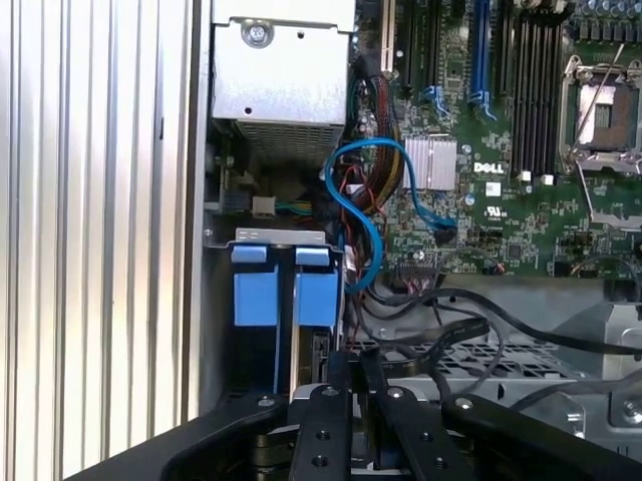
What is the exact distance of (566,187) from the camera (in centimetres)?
34.6

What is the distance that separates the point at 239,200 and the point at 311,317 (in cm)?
7.2

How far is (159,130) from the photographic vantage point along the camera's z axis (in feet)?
1.104

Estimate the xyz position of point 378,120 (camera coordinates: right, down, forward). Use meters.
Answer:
(0.039, -0.084, 0.265)

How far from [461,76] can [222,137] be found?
0.748 feet

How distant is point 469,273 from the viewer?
1.129ft

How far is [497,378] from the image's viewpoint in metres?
0.269

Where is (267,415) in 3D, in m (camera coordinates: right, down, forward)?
(-0.014, 0.044, 0.102)

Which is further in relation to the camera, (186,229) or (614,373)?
(186,229)

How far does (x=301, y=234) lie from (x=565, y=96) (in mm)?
291

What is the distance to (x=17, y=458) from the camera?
0.333 m

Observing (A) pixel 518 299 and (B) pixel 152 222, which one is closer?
(B) pixel 152 222

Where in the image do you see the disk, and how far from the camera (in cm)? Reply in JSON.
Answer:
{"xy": [318, 295], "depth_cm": 19.7}

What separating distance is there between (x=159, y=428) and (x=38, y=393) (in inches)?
4.16

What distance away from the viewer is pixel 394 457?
0.299 feet

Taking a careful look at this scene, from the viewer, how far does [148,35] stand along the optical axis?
333 mm

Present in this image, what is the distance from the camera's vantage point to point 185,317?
340mm

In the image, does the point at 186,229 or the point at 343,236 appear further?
the point at 186,229

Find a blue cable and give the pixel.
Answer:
[360, 214]
